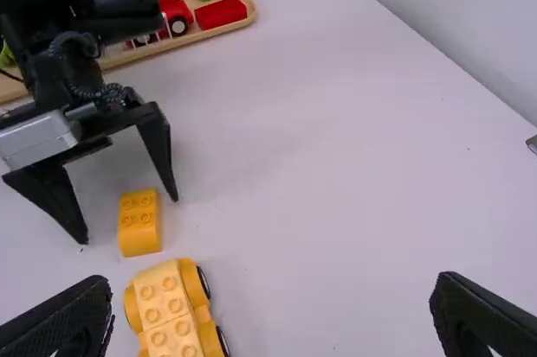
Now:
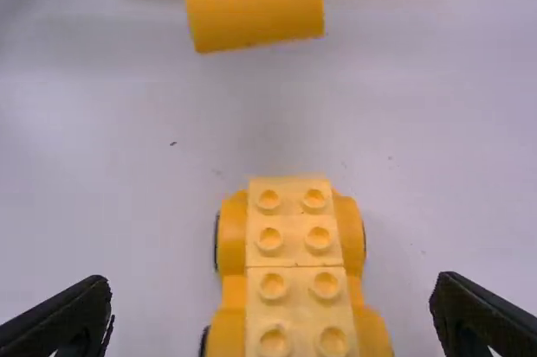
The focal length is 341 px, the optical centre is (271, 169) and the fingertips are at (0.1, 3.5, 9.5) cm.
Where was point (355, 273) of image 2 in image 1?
[203, 304]
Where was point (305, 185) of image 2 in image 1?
[161, 276]
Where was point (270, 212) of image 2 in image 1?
[147, 298]
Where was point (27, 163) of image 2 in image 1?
out of view
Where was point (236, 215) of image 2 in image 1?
[132, 302]
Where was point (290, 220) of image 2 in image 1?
[158, 300]
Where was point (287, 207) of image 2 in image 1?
[156, 292]
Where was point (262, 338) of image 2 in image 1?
out of view
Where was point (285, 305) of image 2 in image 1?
[165, 343]
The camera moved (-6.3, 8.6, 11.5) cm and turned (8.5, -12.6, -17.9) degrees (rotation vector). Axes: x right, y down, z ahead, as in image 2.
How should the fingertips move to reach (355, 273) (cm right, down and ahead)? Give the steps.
Same point in image 1: (203, 304)
Lens distortion: small
Without the rotation = (203, 304) rotated by (-8.5, 12.6, 17.9) degrees = (229, 343)
Disparity in x = 229 - 355 = -126 px
Pixels from centre = 229 - 271 = -42 px
Depth = (focal length × move right - pixels from centre × move ahead) / disparity = (341 × (-6.3) - (-42) × 11.5) / (-126) = (-2148.3 - (-483)) / (-126) = -1665.3 / (-126) = 13.2 cm
Right of the camera = (x - centre x) × depth / focal length = (355 - 271) × 13.2 / 341 = 3.3 cm
Down from the camera = (y - centre y) × depth / focal length = (273 - 169) × 13.2 / 341 = 4.0 cm
Offset = (right, down, depth) - fingertips = (3.3, 4.0, 13.2) - (0.1, 3.5, 9.5) = (3.2, 0.5, 3.7) cm
If I closed now, would that point be between the fingertips? no
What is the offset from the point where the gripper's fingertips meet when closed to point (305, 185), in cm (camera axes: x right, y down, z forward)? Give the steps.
Same point in image 1: (161, 276)
Lens distortion: small
Without the rotation = (161, 276) rotated by (-8.5, 12.6, 17.9) degrees = (200, 298)
Disparity in y = 298 - 185 = 113 px
Pixels from centre = 298 - 169 = 129 px
Depth = (focal length × move down - pixels from centre × move ahead) / disparity = (341 × 8.6 - 129 × 11.5) / 113 = (2932.6 - 1483.5) / 113 = 1449.1 / 113 = 12.8 cm
Right of the camera = (x - centre x) × depth / focal length = (305 - 271) × 12.8 / 341 = 1.3 cm
Down from the camera = (y - centre y) × depth / focal length = (185 - 169) × 12.8 / 341 = 0.6 cm
Offset = (right, down, depth) - fingertips = (1.3, 0.6, 12.8) - (0.1, 3.5, 9.5) = (1.2, -2.9, 3.3) cm
If I closed now, would that point be between the fingertips? no
